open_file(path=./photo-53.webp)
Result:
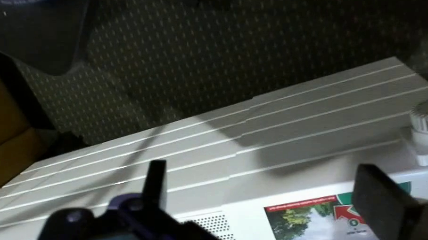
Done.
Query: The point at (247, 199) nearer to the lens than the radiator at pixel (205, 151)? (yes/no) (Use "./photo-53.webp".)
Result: Yes.
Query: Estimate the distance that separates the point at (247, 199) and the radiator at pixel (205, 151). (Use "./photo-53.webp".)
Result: Approx. 221 millimetres.
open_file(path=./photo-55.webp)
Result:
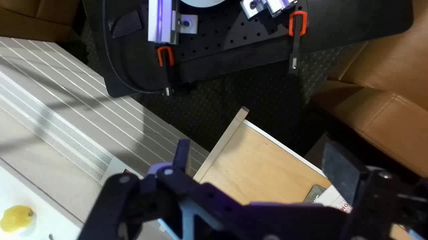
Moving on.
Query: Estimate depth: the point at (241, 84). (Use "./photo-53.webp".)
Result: Approx. 989 millimetres.
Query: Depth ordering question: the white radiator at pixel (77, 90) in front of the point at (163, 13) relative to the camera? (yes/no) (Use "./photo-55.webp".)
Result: No.
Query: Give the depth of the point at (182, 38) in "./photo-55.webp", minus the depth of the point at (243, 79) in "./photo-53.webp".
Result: -500 millimetres.
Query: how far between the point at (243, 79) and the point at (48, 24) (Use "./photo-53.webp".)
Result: Approx. 769 millimetres.
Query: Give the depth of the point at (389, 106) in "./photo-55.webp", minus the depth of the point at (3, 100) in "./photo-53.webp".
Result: -518 millimetres.
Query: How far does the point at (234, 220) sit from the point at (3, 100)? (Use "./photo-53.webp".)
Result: Approx. 904 millimetres.
